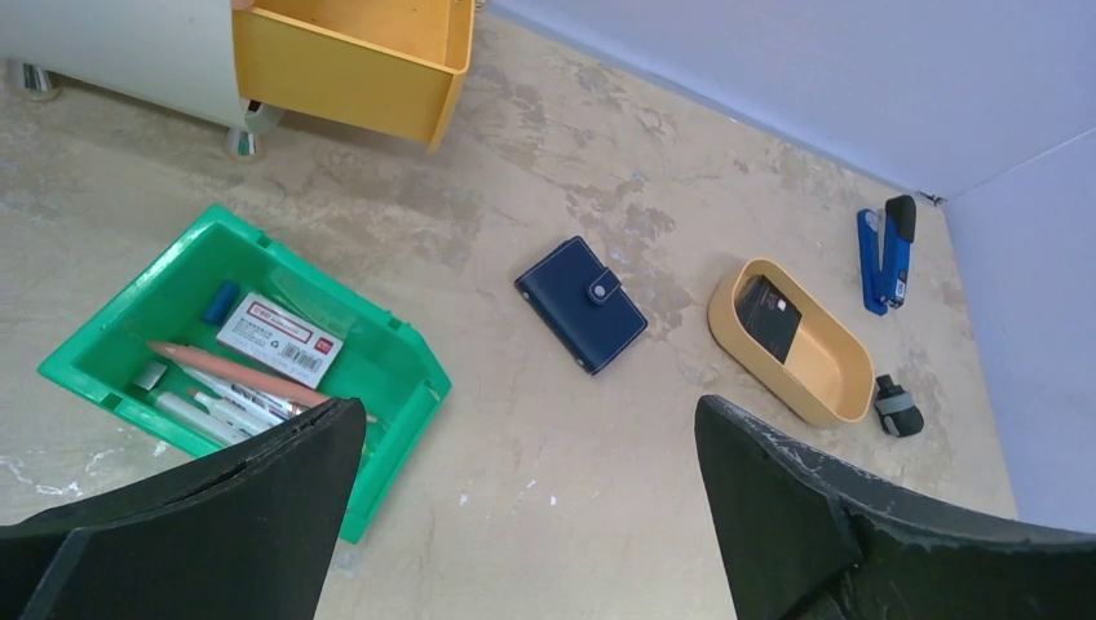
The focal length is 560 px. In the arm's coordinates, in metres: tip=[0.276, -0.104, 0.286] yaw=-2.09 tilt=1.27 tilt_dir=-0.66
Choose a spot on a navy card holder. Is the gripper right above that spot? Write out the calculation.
Navy card holder: pixel (569, 287)
Where the gripper would land: (383, 493)
Offset right in the image ~ 0.134 m
Offset up in the image ~ 0.177 m
Image right, in the arm's axes = (cos(yaw), sin(yaw)) = (cos(-2.09), sin(-2.09)) = (-0.496, -0.868)
Image up, in the arm's axes = (-sin(yaw), cos(yaw)) = (0.868, -0.496)
Move = offset right * image right + offset up * image up = 0.134 * (-0.496, -0.868) + 0.177 * (0.868, -0.496) = (0.087, -0.204) m
Goal = tip + move = (0.276, -0.104) + (0.087, -0.204) = (0.363, -0.308) m
Length of the move = sqrt(0.087**2 + (-0.204)**2) = 0.222 m
Lined up (within 0.02 m)? 0.222 >= 0.02, so no
